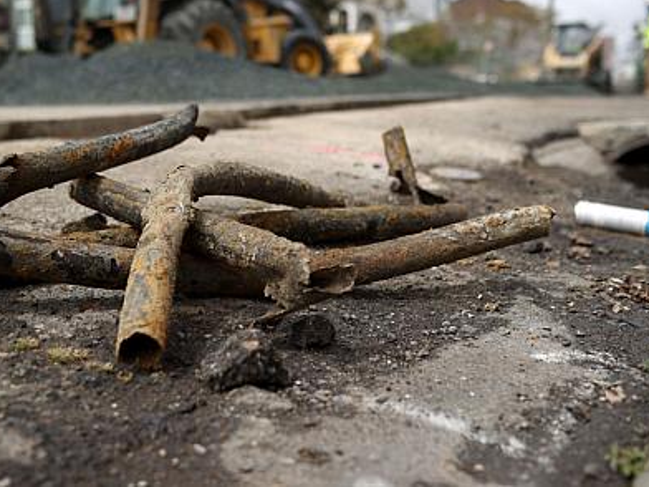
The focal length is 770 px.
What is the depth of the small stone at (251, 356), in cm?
192.4
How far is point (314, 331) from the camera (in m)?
2.18
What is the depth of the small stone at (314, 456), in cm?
167.8
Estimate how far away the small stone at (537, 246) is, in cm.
374.5
